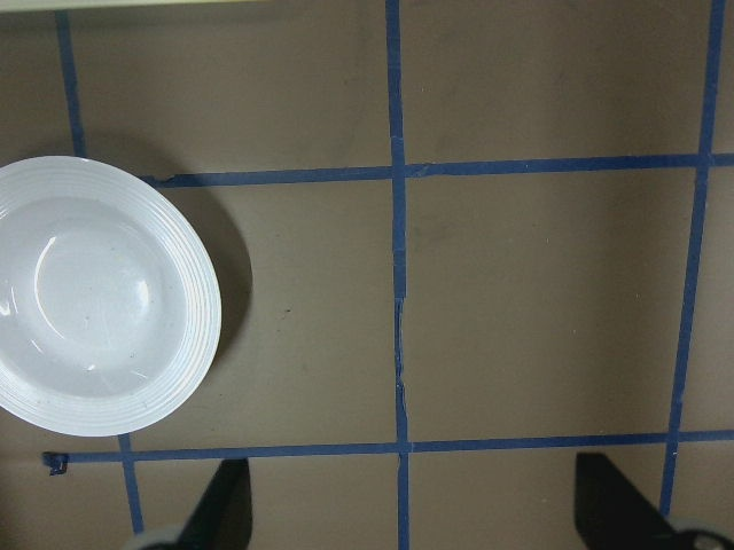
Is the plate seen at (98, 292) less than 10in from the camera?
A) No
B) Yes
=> A) No
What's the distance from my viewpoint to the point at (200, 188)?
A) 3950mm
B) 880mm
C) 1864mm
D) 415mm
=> D) 415mm
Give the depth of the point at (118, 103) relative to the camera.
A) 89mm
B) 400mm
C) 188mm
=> B) 400mm
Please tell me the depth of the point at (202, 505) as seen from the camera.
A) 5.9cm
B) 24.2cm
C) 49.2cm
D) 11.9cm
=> D) 11.9cm
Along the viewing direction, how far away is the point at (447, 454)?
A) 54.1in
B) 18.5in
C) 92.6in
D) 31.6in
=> B) 18.5in
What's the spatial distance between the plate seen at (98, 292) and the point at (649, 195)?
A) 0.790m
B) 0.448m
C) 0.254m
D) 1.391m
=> B) 0.448m
